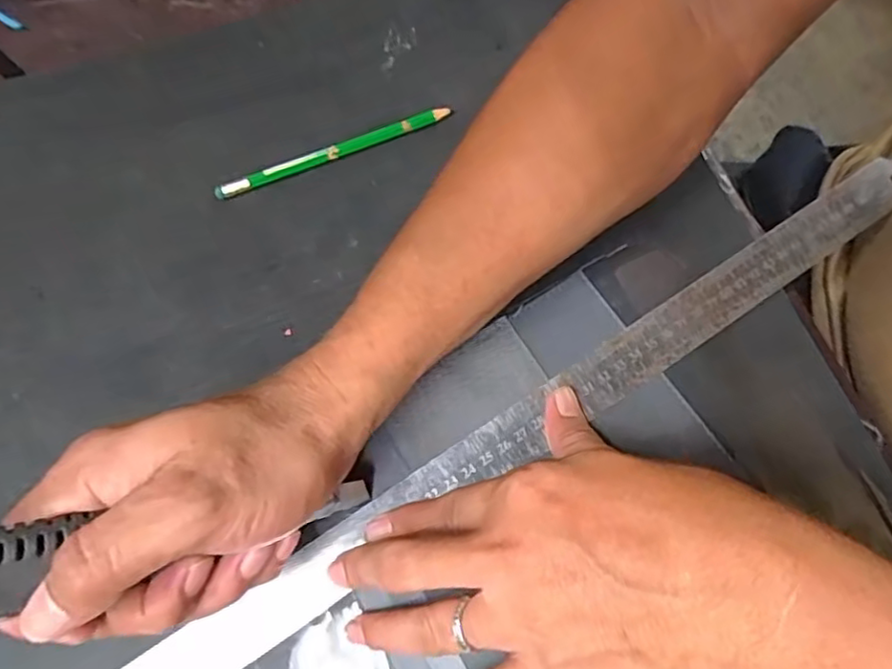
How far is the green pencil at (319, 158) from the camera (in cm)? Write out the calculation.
Opposite edges: (215, 195), (452, 110)
True size parallel to the image plane ≈ 14.4 cm
Apparent size = √((452 − 215)² + (195 − 110)²) = 252 px
Focal length ≈ 640 px
Depth = focal length × true size / apparent size = 640 × 14.4 / 252 = 36.6 cm
